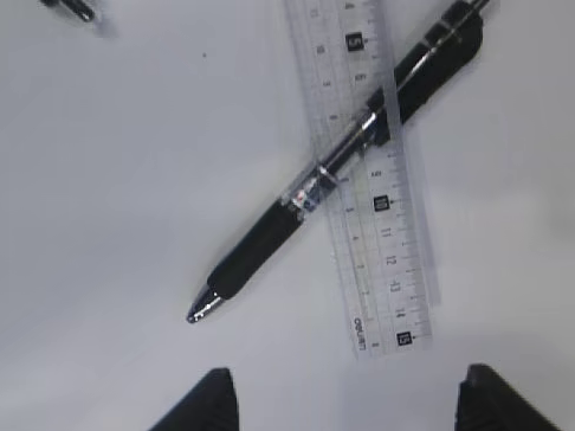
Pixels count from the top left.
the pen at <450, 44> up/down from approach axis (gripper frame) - Up: 60 mm.
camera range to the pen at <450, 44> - 182 mm.
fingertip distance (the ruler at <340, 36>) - 113 mm.
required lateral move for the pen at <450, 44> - Right.
